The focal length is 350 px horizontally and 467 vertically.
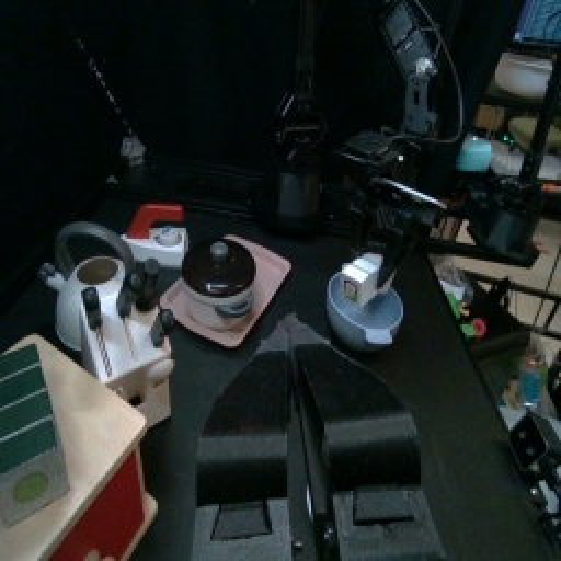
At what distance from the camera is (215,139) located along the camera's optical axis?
941mm

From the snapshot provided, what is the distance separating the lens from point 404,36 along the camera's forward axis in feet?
1.792

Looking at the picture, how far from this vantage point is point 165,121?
93.2 centimetres

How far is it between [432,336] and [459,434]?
0.154 metres

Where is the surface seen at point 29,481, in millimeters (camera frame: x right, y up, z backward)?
(-176, -104, -238)

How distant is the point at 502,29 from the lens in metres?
0.761

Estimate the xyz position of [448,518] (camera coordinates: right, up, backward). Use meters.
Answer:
(0.194, -0.205, -0.396)

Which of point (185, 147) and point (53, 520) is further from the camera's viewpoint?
point (185, 147)

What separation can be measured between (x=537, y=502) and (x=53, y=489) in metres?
0.521

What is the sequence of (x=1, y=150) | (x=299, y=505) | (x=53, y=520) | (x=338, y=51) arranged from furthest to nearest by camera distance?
(x=338, y=51), (x=1, y=150), (x=299, y=505), (x=53, y=520)

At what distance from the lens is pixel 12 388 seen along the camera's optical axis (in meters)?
0.275

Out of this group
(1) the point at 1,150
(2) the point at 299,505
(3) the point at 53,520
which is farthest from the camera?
(1) the point at 1,150

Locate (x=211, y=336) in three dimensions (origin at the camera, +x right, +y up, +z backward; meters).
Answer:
(-0.107, -0.061, -0.526)

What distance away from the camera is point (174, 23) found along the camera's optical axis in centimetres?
83.1

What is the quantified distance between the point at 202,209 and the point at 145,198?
5.49 inches

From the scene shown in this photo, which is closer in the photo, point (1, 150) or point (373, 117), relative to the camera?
point (1, 150)

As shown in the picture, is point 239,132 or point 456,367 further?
point 239,132

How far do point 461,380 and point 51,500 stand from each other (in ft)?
1.779

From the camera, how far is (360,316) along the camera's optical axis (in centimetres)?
57.3

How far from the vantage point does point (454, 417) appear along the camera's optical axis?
1.621 ft

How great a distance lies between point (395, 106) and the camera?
0.837 m

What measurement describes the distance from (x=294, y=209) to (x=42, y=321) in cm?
47.7

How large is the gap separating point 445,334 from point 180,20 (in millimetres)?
797
